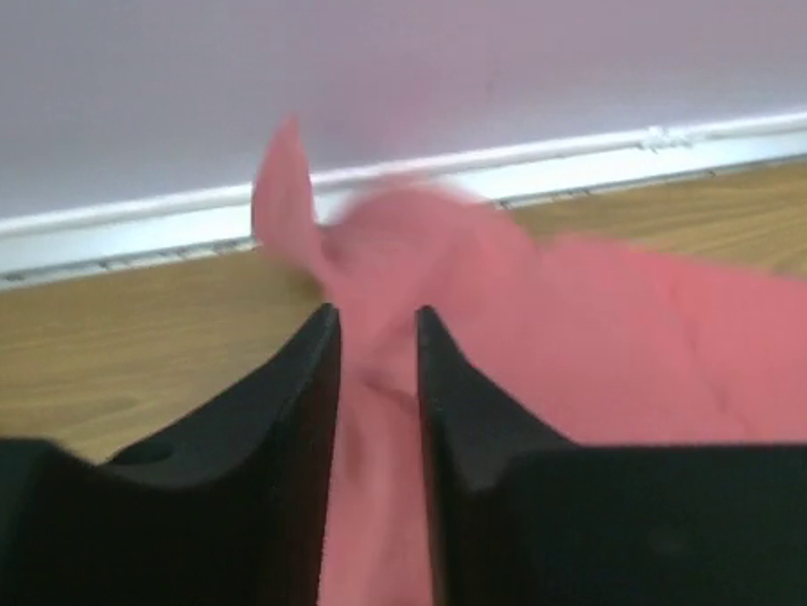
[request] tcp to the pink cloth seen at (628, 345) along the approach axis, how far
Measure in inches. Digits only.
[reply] 4.2
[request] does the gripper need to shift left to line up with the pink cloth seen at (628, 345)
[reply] no
